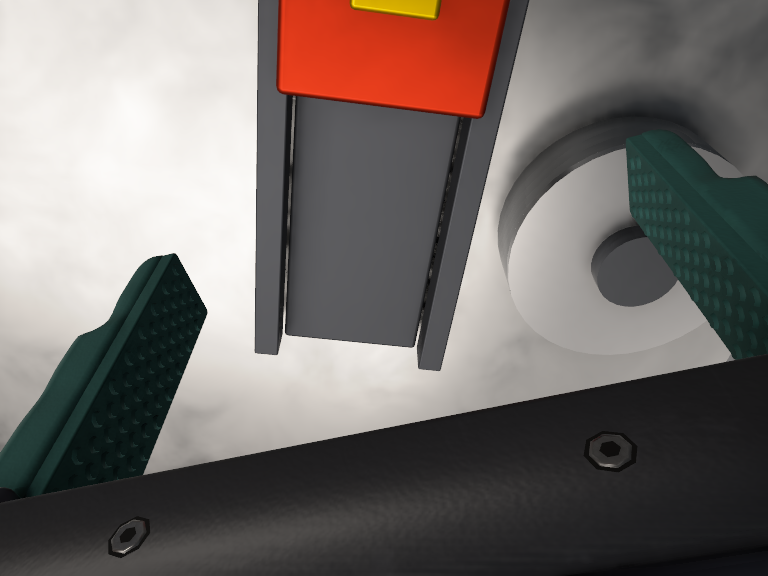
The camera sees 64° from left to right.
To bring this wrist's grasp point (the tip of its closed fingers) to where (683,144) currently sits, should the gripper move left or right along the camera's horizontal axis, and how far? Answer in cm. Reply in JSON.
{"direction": "right", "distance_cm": 5.9}

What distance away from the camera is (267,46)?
0.741ft

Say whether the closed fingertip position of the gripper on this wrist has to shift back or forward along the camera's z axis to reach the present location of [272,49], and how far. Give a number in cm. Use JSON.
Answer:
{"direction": "forward", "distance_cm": 7.4}

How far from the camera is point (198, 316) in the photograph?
0.159 metres

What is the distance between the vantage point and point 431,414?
374mm

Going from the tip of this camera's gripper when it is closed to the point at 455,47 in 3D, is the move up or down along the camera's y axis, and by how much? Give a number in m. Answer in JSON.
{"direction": "up", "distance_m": 0.072}

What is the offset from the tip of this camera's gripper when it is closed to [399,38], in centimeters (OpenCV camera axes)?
(0.2, -7.5, 6.5)

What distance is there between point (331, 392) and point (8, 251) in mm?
186

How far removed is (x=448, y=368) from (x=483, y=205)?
10.5 centimetres

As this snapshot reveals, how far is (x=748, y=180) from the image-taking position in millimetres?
110

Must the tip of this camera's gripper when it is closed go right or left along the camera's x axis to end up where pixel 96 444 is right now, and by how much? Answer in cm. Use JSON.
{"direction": "left", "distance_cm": 5.4}

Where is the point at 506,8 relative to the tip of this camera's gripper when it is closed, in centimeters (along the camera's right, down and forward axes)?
(3.9, -8.3, 6.0)

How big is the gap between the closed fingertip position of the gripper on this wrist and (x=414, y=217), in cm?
13.4

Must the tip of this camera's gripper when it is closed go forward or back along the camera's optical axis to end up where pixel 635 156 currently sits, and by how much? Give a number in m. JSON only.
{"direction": "back", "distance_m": 0.020}

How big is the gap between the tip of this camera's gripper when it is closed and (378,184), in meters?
0.127

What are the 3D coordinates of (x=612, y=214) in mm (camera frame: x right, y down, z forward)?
(97, -31, 260)

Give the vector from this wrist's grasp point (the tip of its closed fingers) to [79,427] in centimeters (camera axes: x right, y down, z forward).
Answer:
(-5.6, 3.8, -4.6)

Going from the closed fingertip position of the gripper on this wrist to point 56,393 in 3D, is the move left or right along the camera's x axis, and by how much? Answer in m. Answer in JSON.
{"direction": "left", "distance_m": 0.066}

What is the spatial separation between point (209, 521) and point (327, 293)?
245mm

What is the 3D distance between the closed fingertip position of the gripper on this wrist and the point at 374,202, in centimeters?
13.0
